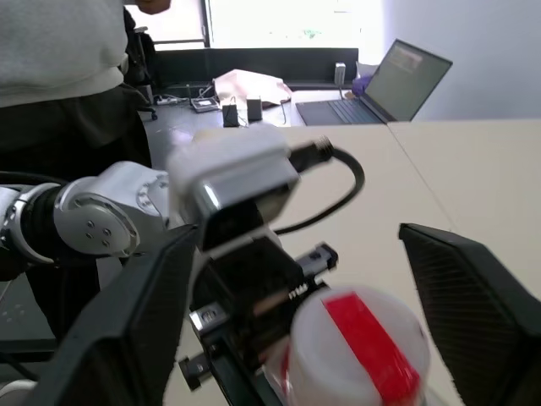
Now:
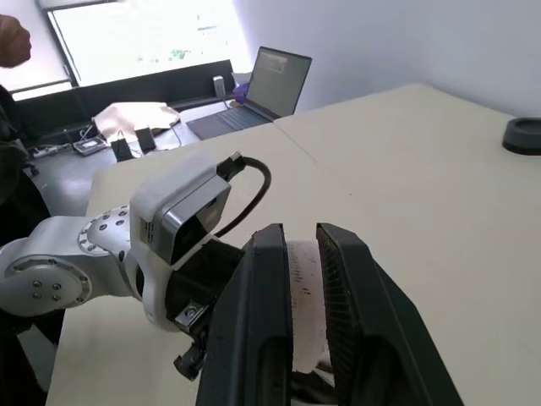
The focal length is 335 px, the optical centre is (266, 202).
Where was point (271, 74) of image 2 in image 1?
[399, 72]
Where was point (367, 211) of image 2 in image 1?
hidden
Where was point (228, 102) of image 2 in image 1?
[344, 92]
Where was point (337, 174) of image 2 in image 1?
[444, 202]
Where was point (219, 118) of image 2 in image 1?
[330, 107]
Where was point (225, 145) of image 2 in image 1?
[327, 137]
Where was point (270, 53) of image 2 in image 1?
[405, 49]
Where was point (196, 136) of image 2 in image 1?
[302, 119]
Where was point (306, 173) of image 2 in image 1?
[407, 191]
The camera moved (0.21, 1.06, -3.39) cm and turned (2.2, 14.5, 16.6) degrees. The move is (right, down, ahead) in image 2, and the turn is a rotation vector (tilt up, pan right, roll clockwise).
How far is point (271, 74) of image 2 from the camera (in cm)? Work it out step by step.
Same point in image 1: (399, 72)
Lens distortion: small
With the camera's turn undone = (399, 72) rotated by (-2.2, -14.5, -16.6) degrees = (271, 74)
Disparity in x = 271 − 271 = 0 px, too small to triangulate
Depth ≈ 109.5 cm
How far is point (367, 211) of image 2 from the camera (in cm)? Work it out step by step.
Same point in image 1: hidden, so can't triangulate
Depth ≈ 44.0 cm
